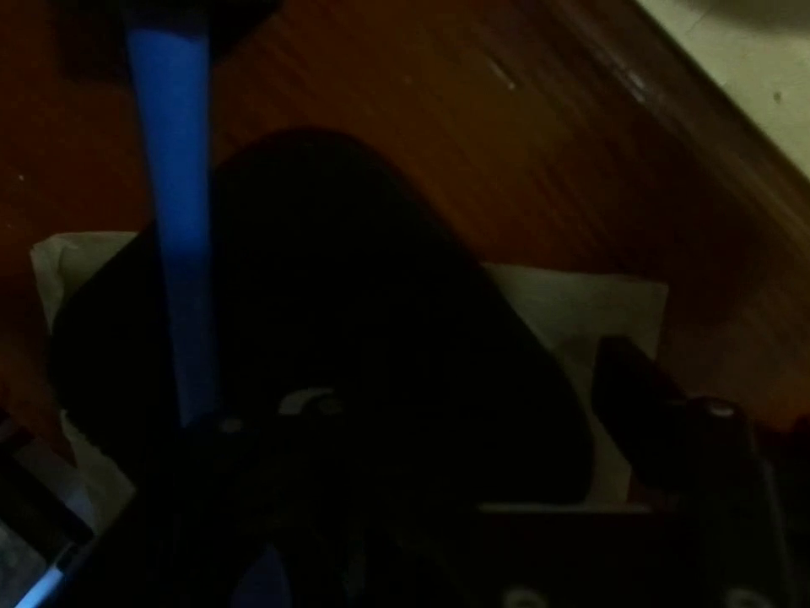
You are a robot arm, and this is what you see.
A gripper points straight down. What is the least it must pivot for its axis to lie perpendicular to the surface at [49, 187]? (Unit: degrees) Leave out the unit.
0
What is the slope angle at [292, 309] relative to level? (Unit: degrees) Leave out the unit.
2
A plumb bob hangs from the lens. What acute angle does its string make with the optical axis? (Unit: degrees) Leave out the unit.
25
